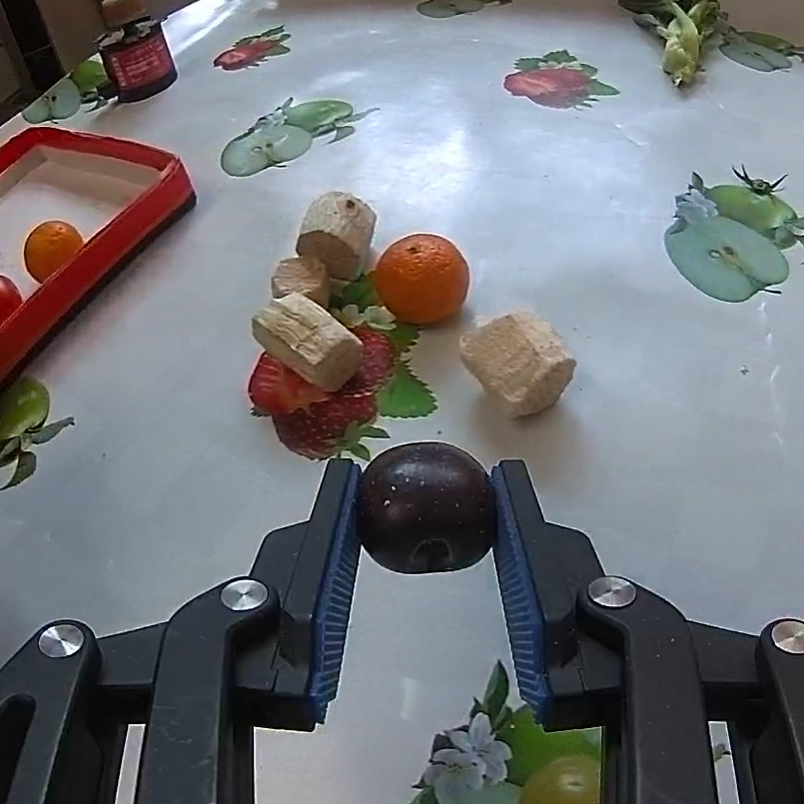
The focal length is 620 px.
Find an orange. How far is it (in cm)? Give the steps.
Pixel: (418, 278)
Opposite edges: (377, 290), (468, 267)
Size in pixels = √((468 − 377)² + (290 − 267)²) = 94 px
Physical size ≈ 3.6 cm
Distance from the camera = focal length × physical size ÷ size in pixels = 620 × 3.6 ÷ 94 = 23.7 cm
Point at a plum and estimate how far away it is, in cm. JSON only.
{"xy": [424, 507], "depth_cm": 10.8}
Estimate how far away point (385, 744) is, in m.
0.142
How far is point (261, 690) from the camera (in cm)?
6.2
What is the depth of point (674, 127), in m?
0.329
